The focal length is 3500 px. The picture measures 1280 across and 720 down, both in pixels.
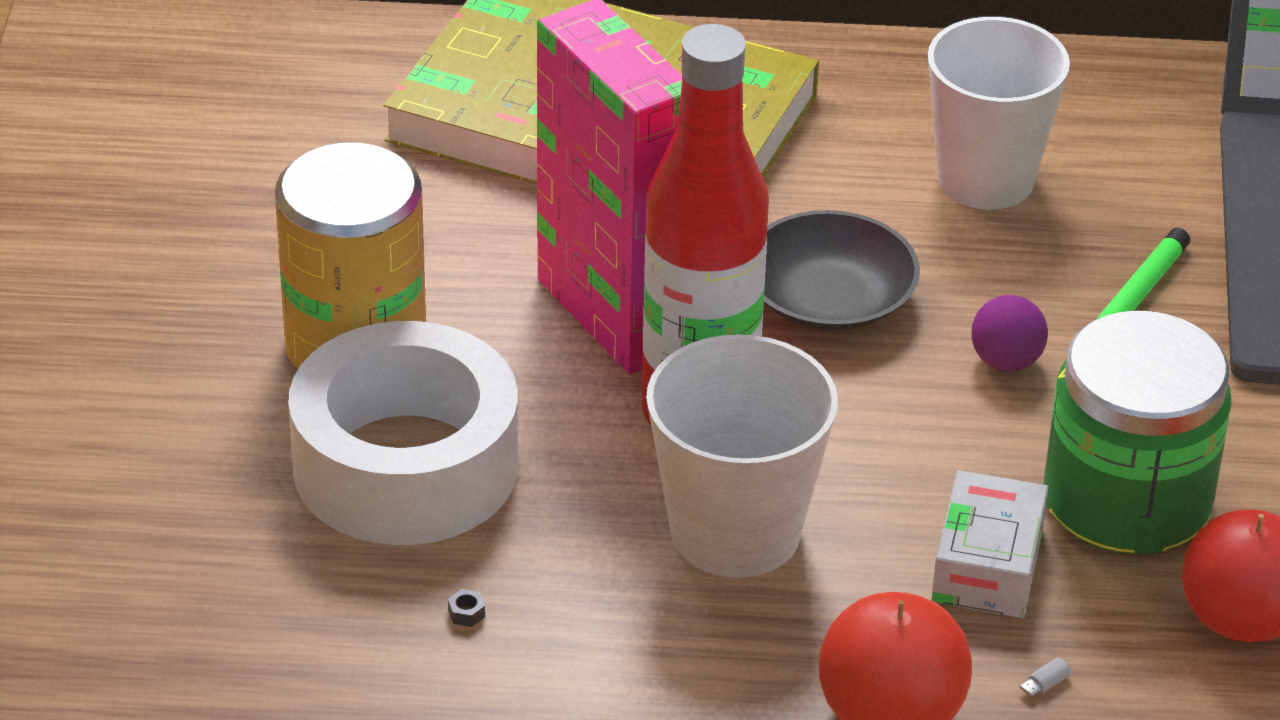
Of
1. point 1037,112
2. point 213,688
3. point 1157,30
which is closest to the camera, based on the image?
point 213,688

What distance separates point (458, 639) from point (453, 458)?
0.294 feet

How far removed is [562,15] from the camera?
1765 millimetres

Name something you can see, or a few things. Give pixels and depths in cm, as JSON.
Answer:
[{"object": "bottle", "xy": [705, 211], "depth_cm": 168.6}]

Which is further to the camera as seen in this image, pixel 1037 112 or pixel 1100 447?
pixel 1037 112

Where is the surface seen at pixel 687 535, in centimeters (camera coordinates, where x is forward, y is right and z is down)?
(170.1, 2.3, 8.5)

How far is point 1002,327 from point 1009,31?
204 millimetres

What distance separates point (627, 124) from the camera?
5.634 ft

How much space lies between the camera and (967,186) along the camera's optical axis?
1919 millimetres

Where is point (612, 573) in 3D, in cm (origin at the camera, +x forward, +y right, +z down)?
(171.1, -1.3, 10.4)

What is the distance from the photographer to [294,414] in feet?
5.65

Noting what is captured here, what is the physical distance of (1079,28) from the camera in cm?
233.2

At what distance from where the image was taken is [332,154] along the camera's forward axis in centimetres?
177.7

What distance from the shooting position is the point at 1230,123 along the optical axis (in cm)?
197.1

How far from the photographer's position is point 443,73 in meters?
1.97

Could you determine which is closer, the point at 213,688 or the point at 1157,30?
the point at 213,688

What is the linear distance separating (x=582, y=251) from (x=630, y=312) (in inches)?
1.84

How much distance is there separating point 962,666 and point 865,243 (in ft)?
1.15
